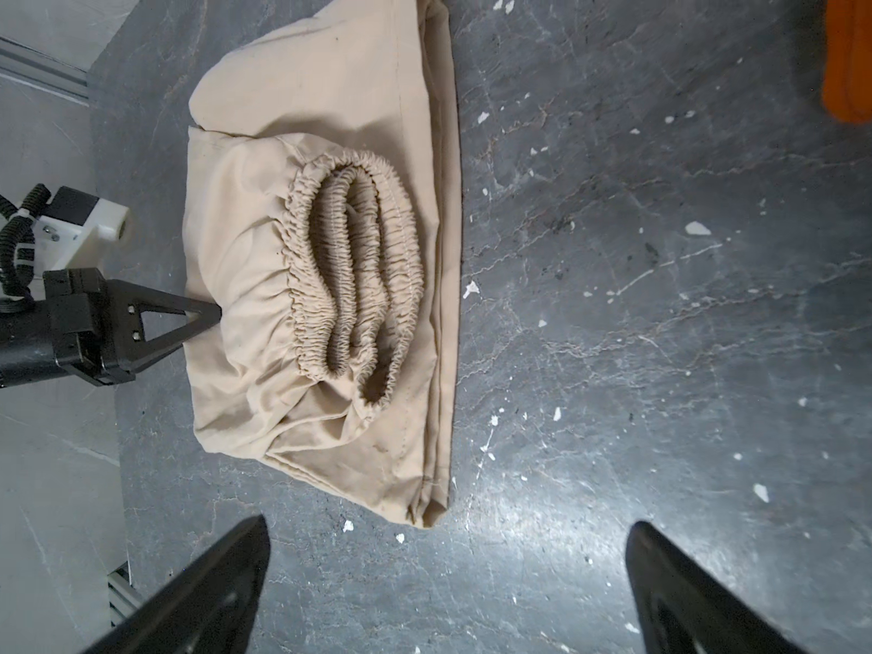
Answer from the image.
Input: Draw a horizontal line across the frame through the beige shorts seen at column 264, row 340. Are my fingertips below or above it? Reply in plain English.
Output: In the frame, the fingertips are below the beige shorts seen at column 264, row 340.
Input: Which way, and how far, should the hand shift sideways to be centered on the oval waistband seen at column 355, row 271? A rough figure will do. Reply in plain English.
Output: Approximately 0.06 metres to the left.
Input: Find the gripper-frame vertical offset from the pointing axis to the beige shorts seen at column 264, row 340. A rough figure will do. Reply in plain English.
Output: In the gripper's own frame, the vertical correction needed to align with the beige shorts seen at column 264, row 340 is 0.03 metres down.
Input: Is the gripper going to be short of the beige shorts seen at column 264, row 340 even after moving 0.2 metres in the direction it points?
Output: Nope
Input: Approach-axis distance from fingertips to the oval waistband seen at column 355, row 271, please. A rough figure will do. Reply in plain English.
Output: Something like 0.15 metres.
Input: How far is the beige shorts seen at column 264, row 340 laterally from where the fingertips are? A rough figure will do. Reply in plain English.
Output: For the beige shorts seen at column 264, row 340: 0.12 metres to the left.
